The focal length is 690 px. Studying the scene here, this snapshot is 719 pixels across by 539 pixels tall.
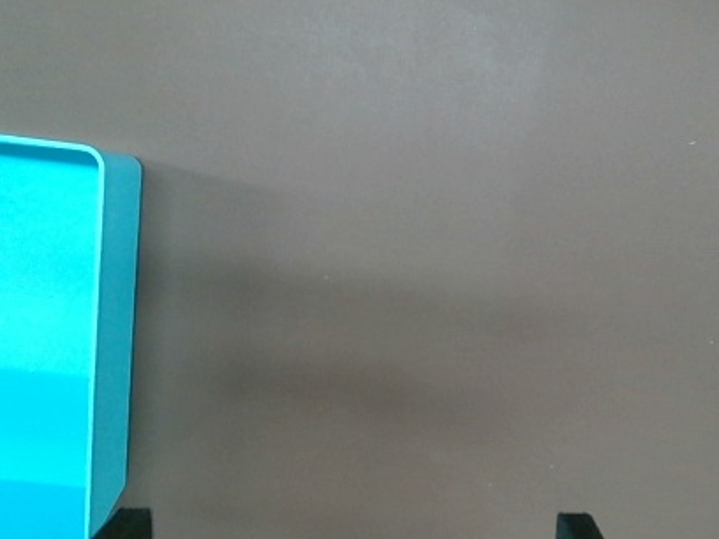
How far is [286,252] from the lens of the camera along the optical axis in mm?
590

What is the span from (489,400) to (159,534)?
0.327m

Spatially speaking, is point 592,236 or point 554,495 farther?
point 554,495

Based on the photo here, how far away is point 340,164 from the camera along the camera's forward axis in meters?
0.576

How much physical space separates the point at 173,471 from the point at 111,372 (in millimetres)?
128

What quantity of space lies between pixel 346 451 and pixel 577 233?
28.2cm

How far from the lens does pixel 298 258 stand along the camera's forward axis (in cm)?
59.0

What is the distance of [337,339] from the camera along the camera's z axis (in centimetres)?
60.1

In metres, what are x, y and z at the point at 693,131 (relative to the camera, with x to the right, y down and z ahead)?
(0.282, -0.117, 0.559)

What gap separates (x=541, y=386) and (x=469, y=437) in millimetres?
80

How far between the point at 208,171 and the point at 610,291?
36.0cm

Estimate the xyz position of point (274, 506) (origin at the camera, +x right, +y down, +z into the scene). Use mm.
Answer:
(-78, 217, 630)

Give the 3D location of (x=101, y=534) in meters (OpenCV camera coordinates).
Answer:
(-0.051, 0.053, 0.139)

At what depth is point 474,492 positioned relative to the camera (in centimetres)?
62.1

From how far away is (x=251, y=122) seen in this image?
57.3 centimetres

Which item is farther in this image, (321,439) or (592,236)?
(321,439)

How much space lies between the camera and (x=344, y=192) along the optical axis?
1.902 ft

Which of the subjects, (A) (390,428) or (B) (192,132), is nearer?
(B) (192,132)

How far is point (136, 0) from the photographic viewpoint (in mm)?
560

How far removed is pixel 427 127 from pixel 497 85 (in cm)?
6.8

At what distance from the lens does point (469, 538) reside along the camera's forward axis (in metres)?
0.629
